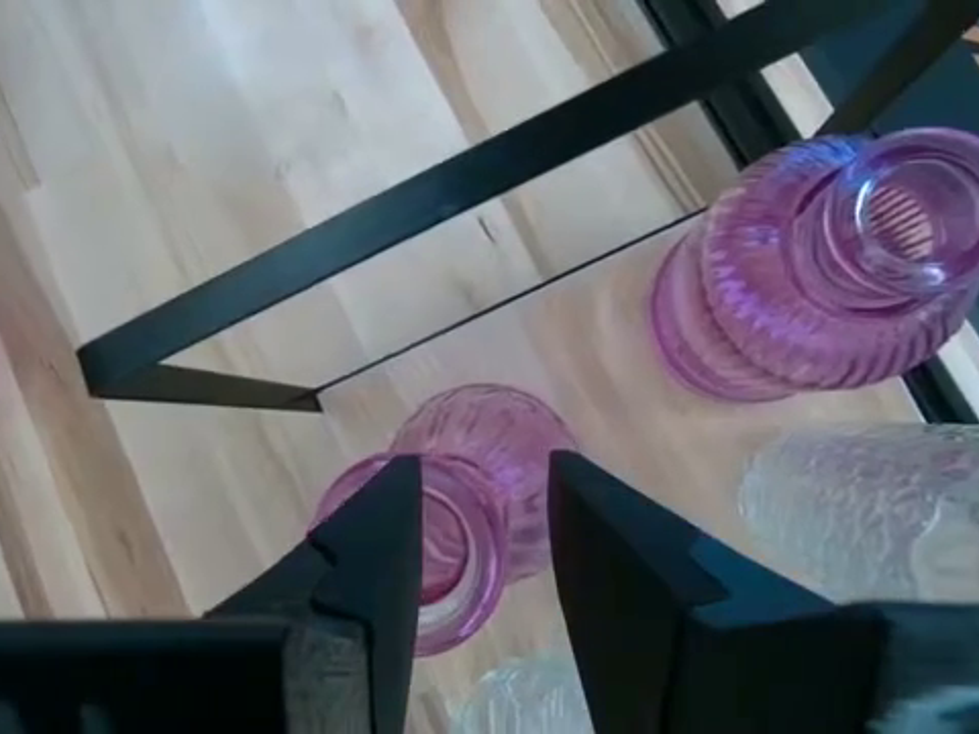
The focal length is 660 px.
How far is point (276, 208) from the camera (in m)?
0.326
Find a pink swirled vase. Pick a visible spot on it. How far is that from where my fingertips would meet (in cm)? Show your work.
Where the fingertips would meet: at (485, 480), depth ~ 10.9 cm
Pink swirled vase: at (820, 278), depth ~ 13.4 cm
Forward = object depth - fingertip depth = 13.4 - 10.9 = 2.5 cm
Right of the fingertips ~ 7.1 cm
Down from the fingertips ~ -3.7 cm
Straight-line distance = sqrt(forward**2 + right**2 + down**2) = sqrt(2.5**2 + 7.1**2 + (-3.7)**2) = 8.4 cm
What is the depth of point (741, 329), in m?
0.161
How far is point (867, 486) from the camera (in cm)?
15.0
